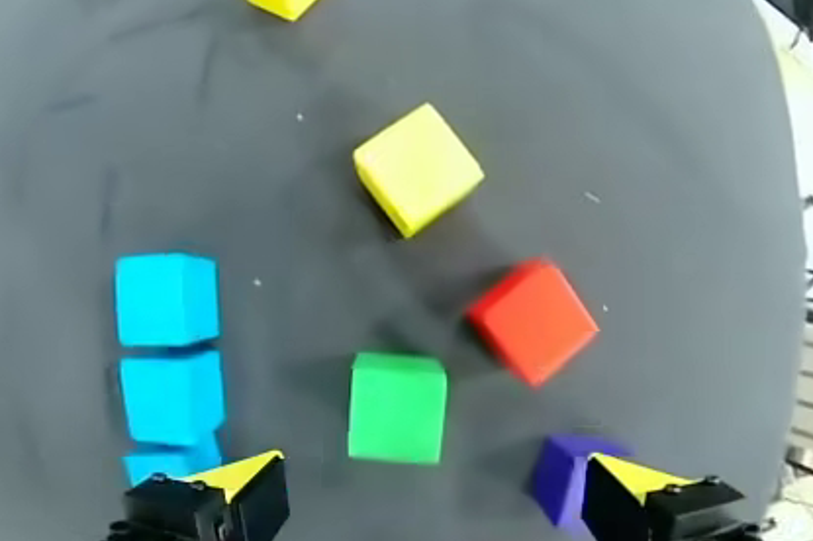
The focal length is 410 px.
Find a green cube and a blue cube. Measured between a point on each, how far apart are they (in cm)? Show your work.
Green cube: at (396, 389), depth ~ 12.4 cm
Blue cube: at (165, 291), depth ~ 11.6 cm
Difference in the image plane ~ 8.3 cm
Depth difference = 12.4 - 11.6 = 0.8 cm
Total distance = sqrt(difference in the image plane**2 + depth difference**2) = sqrt(8.3**2 + 0.8**2) = 8.3 cm
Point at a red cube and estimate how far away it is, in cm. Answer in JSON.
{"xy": [535, 320], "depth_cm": 13.0}
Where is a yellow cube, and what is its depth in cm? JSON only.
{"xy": [418, 167], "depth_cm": 12.3}
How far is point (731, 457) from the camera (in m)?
0.18
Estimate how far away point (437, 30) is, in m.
0.15
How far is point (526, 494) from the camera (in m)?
0.16
